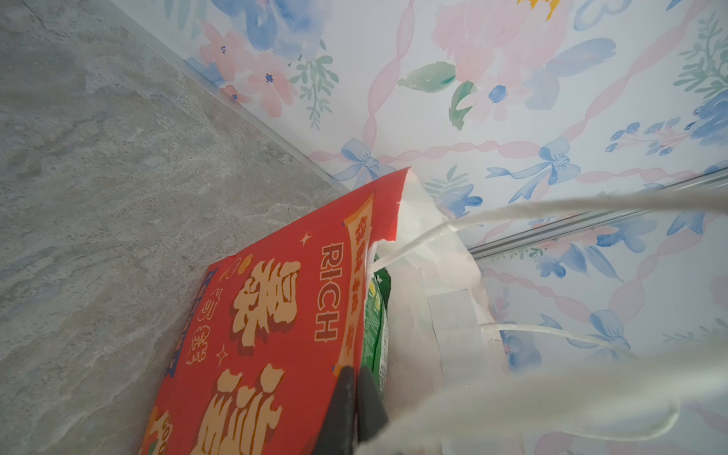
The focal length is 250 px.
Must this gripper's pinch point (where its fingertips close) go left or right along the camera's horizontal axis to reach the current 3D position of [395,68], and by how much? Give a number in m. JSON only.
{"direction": "right", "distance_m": 0.059}

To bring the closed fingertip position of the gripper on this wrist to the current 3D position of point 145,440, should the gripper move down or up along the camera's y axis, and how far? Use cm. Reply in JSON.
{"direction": "down", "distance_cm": 10.3}

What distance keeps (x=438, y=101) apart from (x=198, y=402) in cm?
48.7

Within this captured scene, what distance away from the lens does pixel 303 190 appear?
47.1cm

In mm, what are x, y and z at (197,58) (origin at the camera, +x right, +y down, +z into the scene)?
(-239, -246, 379)

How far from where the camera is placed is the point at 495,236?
2.598 feet

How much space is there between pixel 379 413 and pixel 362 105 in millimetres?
456

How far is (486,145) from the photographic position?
1.711 ft

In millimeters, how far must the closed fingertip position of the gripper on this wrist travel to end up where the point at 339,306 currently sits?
27

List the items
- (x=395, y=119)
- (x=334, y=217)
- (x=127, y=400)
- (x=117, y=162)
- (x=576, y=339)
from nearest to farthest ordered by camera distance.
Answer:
(x=334, y=217) < (x=127, y=400) < (x=117, y=162) < (x=395, y=119) < (x=576, y=339)

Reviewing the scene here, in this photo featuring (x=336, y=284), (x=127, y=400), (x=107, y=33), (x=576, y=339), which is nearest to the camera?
(x=336, y=284)

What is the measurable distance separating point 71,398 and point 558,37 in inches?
26.12

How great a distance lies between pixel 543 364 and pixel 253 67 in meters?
0.886

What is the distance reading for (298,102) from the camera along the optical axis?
0.440 meters

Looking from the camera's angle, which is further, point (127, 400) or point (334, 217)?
point (127, 400)

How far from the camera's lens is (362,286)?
4.13 inches

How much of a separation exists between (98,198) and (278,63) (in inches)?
11.29

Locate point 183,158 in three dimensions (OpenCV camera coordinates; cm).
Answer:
(-22.0, -9.0, 32.0)

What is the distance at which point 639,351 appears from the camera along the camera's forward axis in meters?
0.558

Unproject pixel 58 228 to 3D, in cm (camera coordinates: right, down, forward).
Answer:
(-26.0, -0.5, 21.9)

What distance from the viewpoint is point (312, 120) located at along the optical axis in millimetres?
468

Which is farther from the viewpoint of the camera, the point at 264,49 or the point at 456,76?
the point at 456,76

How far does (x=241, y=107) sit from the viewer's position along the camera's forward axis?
1.433 feet

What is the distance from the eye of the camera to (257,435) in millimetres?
109

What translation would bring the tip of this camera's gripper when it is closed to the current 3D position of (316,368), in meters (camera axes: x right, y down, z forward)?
(-0.016, -0.001, 0.007)

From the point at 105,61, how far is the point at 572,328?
988mm
